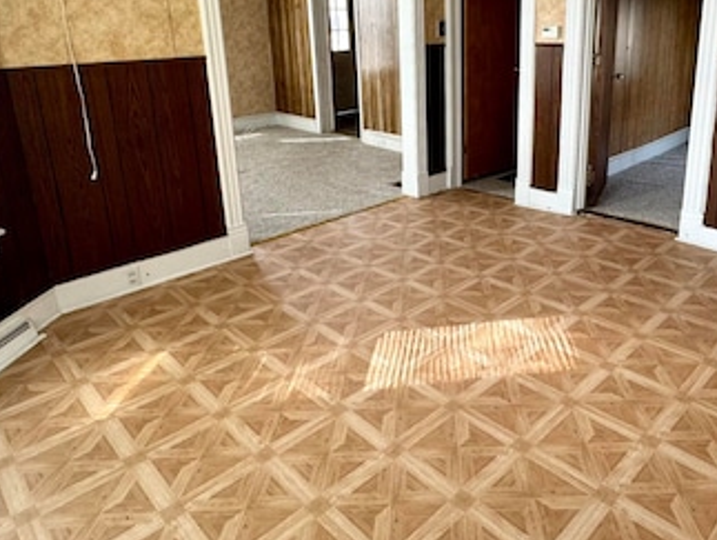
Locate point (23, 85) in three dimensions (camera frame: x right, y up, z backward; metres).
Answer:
(-1.54, 0.89, -2.73)

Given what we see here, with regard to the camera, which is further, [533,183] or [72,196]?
[533,183]

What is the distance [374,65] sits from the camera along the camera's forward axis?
627 centimetres

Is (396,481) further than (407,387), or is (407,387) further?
(407,387)

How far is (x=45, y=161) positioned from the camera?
290 cm

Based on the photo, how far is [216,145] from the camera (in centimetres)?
342

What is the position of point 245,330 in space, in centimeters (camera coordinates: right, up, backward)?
(-51, -25, -286)

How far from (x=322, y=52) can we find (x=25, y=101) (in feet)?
15.2

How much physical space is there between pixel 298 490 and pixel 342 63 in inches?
267

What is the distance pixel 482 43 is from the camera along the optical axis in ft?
14.3

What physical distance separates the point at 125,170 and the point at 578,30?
9.60 feet

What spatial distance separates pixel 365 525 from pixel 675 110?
223 inches

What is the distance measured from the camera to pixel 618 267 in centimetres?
313

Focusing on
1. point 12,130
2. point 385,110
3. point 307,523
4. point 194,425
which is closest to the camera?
point 307,523

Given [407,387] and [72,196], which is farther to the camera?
[72,196]

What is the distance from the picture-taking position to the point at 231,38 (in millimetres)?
7070

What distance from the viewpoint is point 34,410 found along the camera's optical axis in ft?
8.01

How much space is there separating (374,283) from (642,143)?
3708 mm

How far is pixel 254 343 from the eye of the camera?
2.75 m

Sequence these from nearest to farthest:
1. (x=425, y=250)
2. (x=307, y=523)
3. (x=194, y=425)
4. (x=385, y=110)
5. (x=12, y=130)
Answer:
(x=307, y=523)
(x=194, y=425)
(x=12, y=130)
(x=425, y=250)
(x=385, y=110)

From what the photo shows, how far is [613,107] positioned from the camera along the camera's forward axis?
467 cm

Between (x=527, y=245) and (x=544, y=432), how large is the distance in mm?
1716

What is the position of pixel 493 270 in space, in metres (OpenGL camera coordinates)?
(0.81, 0.02, -3.24)
